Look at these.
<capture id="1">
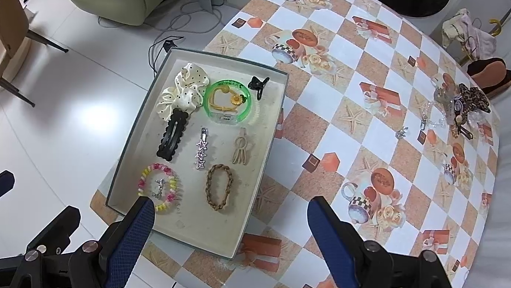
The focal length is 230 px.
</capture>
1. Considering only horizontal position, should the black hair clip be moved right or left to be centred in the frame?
right
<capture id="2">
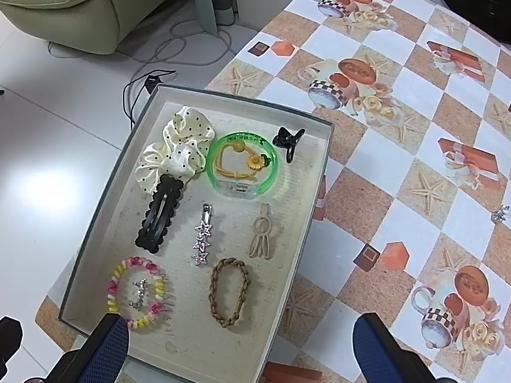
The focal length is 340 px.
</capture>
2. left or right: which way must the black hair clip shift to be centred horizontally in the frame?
right
